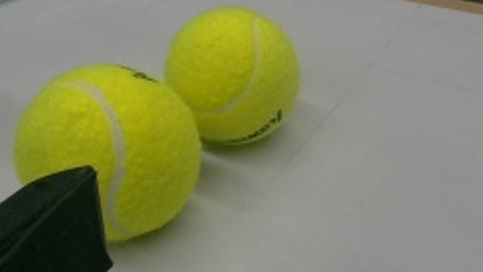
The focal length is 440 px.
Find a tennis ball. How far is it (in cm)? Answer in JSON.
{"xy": [105, 121], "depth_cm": 14.2}
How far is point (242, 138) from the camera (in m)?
0.208
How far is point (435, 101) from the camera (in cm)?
26.9
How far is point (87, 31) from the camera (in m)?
0.341
